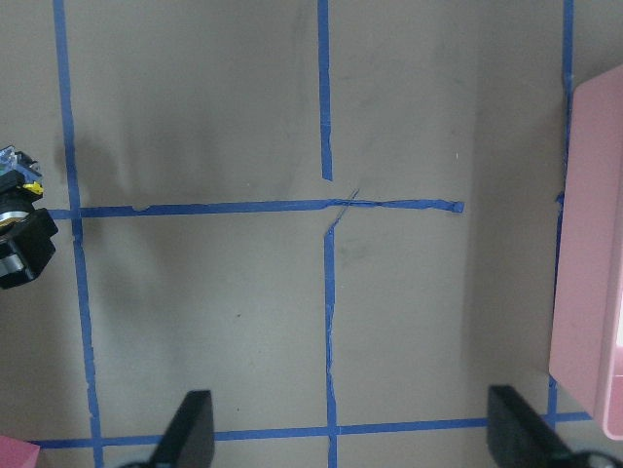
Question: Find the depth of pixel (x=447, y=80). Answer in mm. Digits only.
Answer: 433

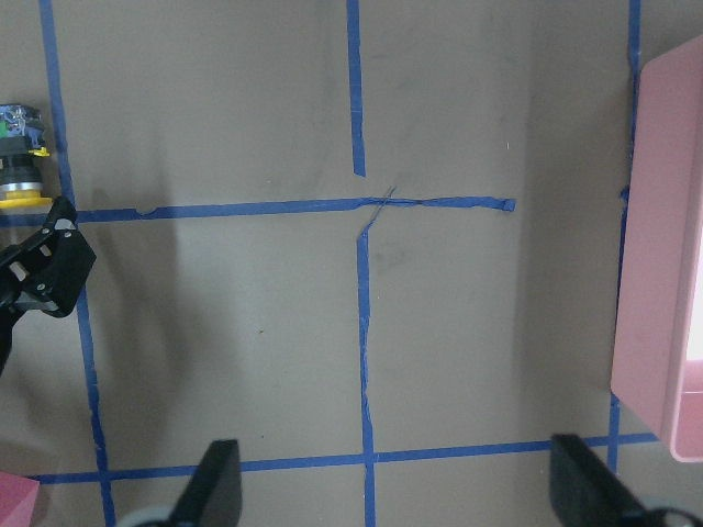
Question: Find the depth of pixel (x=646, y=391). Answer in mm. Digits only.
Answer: 414

